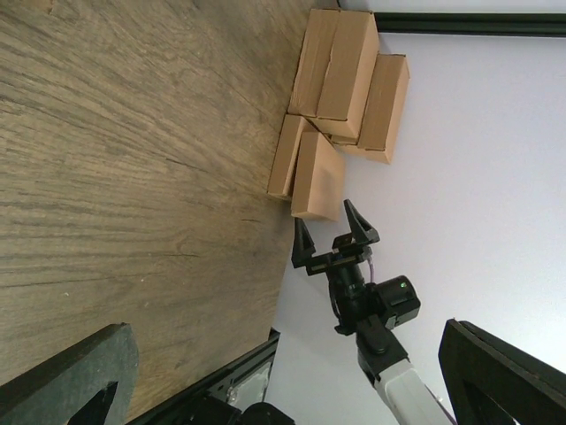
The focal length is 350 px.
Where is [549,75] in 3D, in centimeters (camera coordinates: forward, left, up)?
(65.2, -50.1, 26.6)

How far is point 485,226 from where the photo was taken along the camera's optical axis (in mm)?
667

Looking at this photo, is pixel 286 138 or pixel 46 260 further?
pixel 286 138

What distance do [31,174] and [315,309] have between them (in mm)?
632

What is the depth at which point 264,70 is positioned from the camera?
1.611 ft

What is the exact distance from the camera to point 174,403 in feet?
1.517

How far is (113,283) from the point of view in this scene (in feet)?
1.077

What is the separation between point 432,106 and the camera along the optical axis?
28.36 inches

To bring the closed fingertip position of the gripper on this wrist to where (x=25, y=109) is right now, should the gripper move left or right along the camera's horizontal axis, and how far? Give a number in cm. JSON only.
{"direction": "left", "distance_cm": 17.4}

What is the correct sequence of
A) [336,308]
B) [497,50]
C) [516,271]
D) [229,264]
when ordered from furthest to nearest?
[497,50]
[516,271]
[336,308]
[229,264]

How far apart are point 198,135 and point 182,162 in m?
0.038

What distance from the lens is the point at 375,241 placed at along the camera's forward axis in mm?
559

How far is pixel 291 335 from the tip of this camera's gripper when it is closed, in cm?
73.5

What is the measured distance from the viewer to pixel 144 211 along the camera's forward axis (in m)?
0.345

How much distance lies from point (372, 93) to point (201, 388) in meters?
0.576

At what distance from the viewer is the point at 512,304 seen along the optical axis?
0.641 metres

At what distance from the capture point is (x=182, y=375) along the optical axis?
472 mm

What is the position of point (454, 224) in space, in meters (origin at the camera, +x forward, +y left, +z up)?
(0.688, -0.334, -0.018)

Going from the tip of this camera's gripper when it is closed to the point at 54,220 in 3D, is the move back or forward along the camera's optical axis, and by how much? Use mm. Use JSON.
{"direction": "forward", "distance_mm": 167}

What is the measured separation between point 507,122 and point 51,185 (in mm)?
751

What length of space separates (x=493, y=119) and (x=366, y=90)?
0.892ft

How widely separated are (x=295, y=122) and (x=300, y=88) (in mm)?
62

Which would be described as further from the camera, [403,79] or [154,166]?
[403,79]

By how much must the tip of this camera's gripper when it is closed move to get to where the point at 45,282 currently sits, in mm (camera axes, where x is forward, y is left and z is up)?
(171, 188, -17)

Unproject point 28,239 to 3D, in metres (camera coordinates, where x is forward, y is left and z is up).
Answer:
(0.248, 0.187, -0.017)

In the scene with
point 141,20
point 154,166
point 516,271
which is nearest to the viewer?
point 141,20
